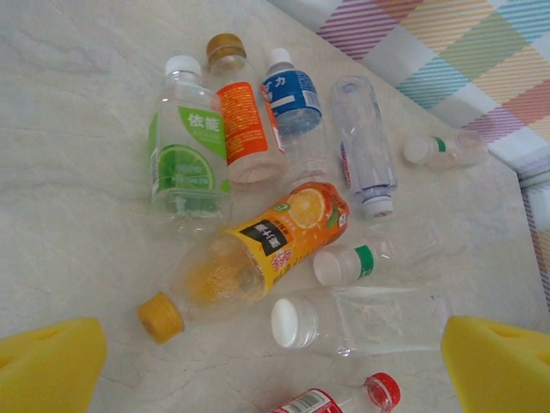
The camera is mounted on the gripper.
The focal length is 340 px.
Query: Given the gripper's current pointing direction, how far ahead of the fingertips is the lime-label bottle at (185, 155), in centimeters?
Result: 17.8 cm.
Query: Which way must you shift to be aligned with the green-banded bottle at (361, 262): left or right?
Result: Right.
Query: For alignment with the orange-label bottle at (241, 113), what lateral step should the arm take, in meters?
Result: 0.025 m to the left.
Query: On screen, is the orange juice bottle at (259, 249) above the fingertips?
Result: Yes.
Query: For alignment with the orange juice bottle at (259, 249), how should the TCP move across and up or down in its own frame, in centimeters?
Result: 0.9 cm to the left, 6.8 cm down.
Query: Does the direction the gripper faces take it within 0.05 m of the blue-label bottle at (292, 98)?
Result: Yes.
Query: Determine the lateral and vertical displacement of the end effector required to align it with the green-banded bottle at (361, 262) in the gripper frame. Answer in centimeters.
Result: 8.8 cm to the right, 11.9 cm down.
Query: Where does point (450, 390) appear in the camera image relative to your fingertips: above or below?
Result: Below.
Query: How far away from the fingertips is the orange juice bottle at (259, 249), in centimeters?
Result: 16.2 cm.
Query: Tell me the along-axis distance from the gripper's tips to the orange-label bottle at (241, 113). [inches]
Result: 9.4 in.
